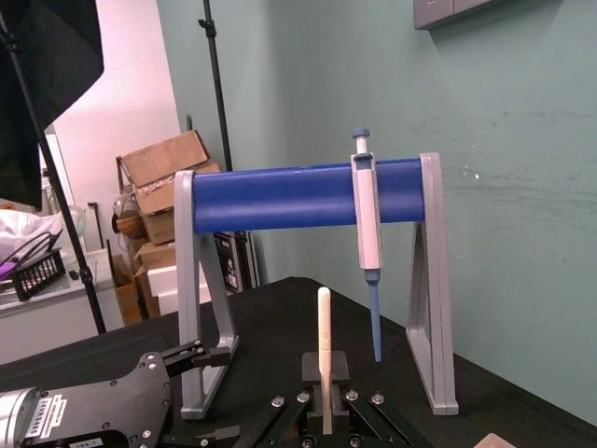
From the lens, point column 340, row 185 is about 40.0 cm away.
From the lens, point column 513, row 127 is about 63.4 cm away.
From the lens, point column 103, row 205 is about 232.7 cm away.
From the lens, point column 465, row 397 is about 41.8 cm away.
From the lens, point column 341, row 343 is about 54.7 cm away.
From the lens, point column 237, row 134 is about 165.6 cm away.
